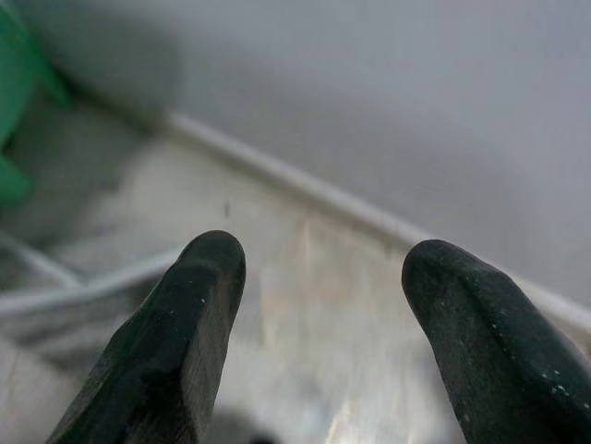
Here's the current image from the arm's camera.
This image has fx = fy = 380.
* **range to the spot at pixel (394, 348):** 68.0 centimetres
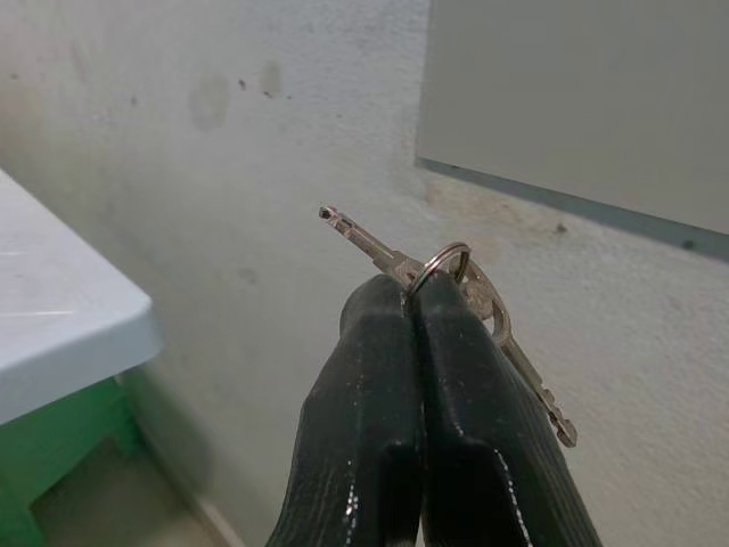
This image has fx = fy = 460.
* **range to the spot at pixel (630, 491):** 24.0 centimetres
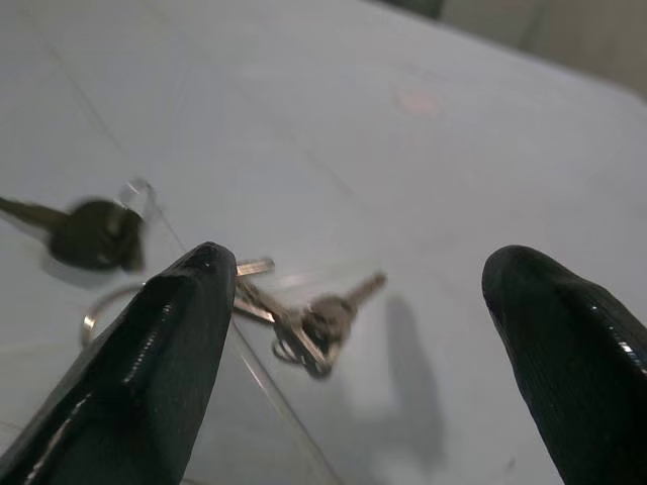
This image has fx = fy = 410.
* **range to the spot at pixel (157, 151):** 23.8 centimetres
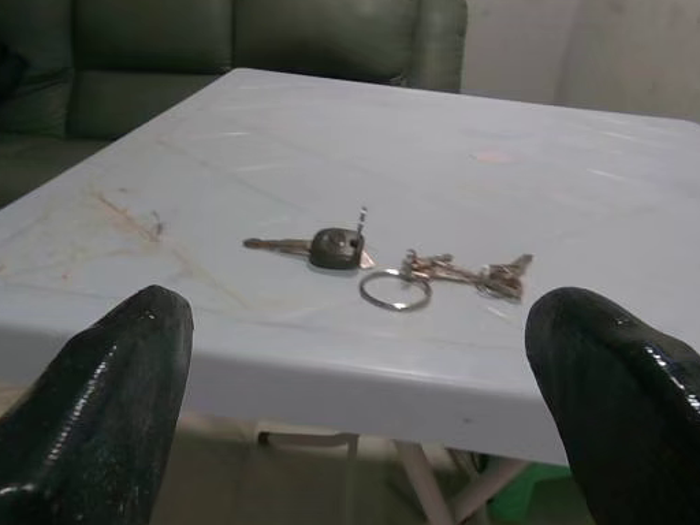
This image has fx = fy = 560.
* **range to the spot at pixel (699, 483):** 6.3 centimetres
